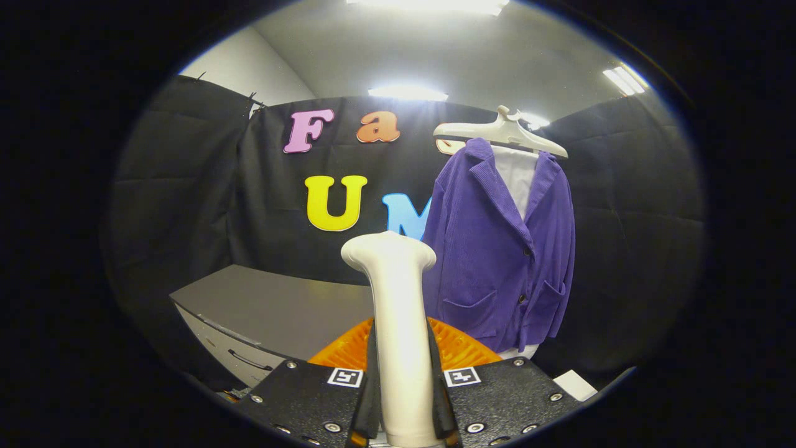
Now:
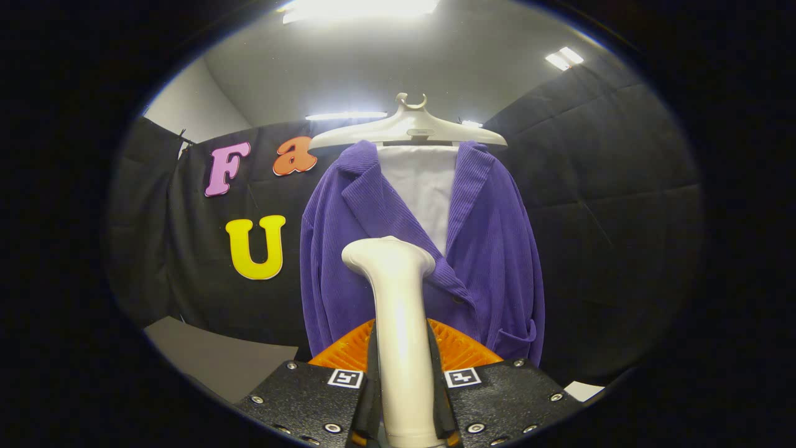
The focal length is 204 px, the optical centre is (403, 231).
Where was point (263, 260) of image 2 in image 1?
[340, 214]
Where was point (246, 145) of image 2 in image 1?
[330, 112]
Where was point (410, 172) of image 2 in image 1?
[508, 166]
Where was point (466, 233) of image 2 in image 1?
[537, 212]
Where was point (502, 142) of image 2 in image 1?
[565, 154]
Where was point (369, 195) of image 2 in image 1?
[489, 175]
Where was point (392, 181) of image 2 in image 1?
[498, 169]
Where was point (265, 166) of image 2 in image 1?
[349, 132]
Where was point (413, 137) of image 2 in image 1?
[510, 142]
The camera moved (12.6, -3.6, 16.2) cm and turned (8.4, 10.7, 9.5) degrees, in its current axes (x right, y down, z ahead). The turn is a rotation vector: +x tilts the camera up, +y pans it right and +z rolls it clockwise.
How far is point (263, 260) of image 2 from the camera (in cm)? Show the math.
Match in image 1: (340, 214)
Lens distortion: too large to triangulate
Depth: about 75.1 cm
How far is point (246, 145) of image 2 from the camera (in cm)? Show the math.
Match in image 1: (330, 112)
Lens distortion: too large to triangulate
Depth: about 74.7 cm
